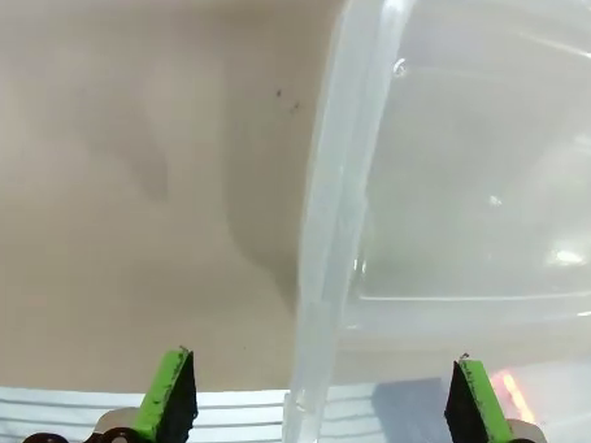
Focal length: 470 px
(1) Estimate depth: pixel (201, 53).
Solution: around 0.162 metres
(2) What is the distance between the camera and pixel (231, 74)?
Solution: around 0.168 metres
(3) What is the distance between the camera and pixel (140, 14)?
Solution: around 0.152 metres
